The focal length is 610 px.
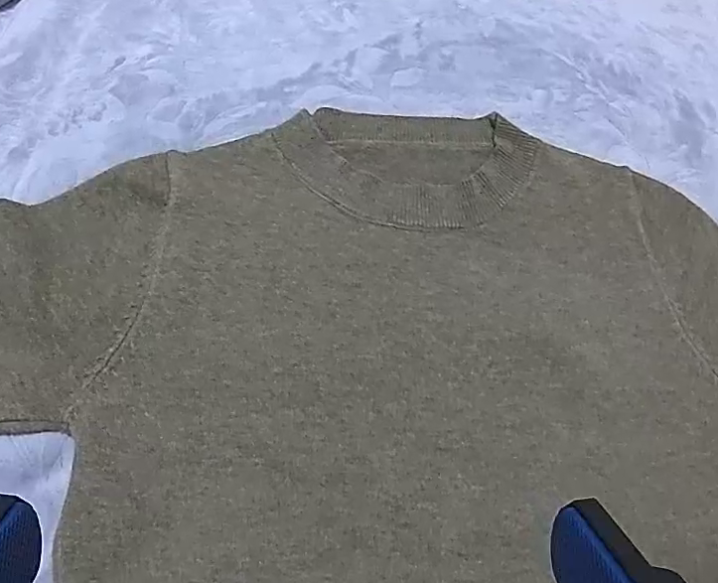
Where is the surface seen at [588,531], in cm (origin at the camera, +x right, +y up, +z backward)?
(4.0, -4.0, -9.4)

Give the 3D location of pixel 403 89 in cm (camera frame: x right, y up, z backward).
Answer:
(3.6, 15.1, -44.1)

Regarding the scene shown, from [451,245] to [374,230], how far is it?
50 mm

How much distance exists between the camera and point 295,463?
0.312 meters

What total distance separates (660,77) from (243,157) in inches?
14.85

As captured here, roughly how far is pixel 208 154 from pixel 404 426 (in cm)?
22.6

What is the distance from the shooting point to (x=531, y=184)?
0.411 meters

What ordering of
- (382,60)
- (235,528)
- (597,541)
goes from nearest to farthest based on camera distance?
(597,541)
(235,528)
(382,60)

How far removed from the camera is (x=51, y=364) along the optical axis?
1.075 ft

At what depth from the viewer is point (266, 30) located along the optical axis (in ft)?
1.539

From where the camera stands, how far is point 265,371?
33.6cm

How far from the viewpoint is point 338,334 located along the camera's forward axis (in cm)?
35.0

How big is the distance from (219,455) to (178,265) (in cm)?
12.3

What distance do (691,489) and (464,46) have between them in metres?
0.364

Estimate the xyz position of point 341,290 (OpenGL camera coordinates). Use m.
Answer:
(-0.011, 0.001, -0.364)

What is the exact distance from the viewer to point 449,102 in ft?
1.439

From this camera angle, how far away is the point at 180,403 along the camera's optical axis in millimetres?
323

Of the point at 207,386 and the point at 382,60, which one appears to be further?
the point at 382,60

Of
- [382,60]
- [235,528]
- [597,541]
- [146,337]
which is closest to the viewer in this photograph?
[597,541]

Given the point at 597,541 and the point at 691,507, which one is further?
the point at 691,507

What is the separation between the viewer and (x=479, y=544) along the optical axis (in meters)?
0.293

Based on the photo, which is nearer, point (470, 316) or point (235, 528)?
point (235, 528)

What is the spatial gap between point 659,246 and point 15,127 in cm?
48.6
